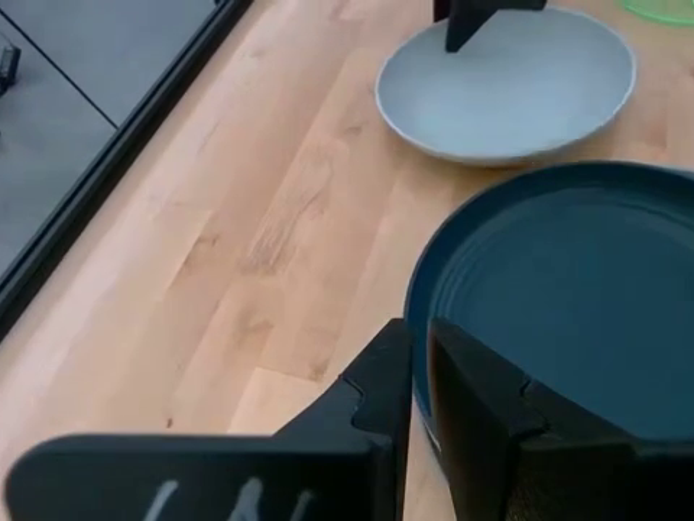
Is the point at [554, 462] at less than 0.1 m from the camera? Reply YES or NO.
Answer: YES
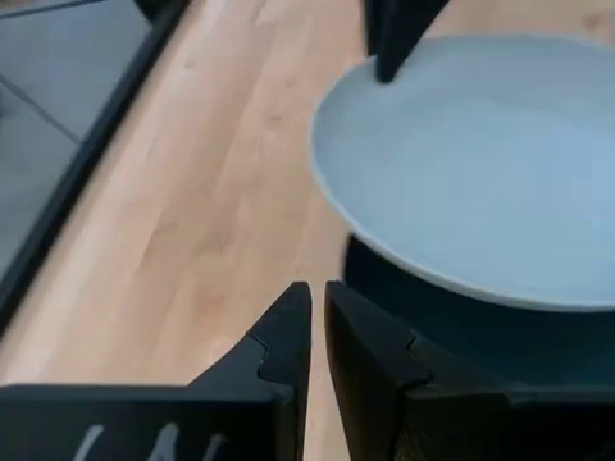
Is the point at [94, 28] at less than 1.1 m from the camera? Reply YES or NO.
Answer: NO
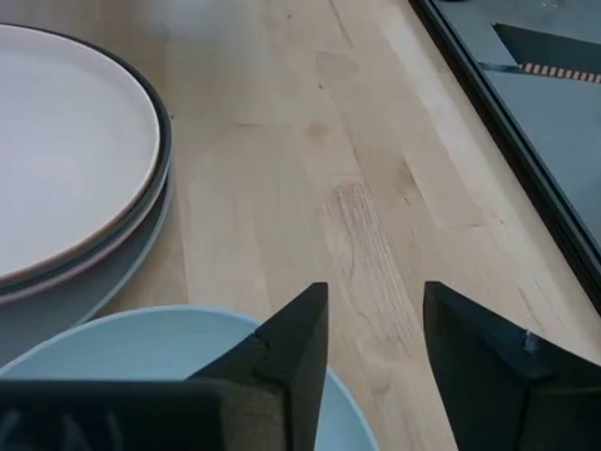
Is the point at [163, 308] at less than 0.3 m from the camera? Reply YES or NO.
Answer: YES
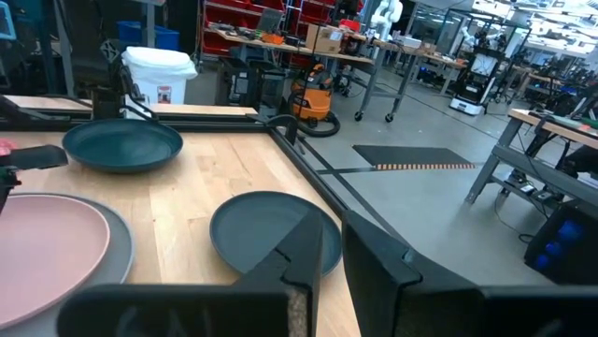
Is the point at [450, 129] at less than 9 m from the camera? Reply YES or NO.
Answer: YES
